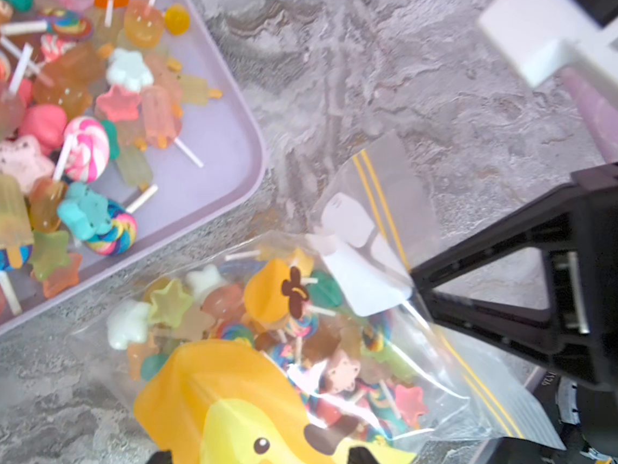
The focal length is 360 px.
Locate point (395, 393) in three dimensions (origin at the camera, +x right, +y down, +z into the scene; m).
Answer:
(0.040, 0.073, 0.176)

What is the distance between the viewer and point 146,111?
184 mm

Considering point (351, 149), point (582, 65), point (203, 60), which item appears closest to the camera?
point (582, 65)

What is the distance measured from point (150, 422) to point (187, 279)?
6.2 cm

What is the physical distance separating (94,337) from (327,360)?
0.363ft

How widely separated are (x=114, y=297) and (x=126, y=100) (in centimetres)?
9.3

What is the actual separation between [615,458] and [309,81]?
346 millimetres

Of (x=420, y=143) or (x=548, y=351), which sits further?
(x=420, y=143)

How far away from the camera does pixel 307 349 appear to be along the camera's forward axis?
16.4cm

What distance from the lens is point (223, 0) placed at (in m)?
0.247

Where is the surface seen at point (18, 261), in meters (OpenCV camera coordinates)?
(-0.112, 0.010, 0.126)

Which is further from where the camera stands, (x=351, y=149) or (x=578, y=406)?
(x=578, y=406)

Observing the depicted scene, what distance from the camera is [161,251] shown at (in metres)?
0.184

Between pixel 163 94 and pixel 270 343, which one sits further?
pixel 163 94

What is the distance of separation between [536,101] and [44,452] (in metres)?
0.491

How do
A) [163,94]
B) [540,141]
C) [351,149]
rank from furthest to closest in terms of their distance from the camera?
[540,141] → [351,149] → [163,94]

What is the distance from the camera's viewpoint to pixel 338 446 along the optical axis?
0.517 feet

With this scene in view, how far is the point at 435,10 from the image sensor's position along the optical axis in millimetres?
366

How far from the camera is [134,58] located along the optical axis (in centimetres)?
18.6

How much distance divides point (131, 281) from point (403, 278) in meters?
0.131

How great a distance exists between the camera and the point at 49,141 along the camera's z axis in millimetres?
149

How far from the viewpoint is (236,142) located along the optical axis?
0.221 meters

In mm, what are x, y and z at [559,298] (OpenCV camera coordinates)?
(90, 24, 145)
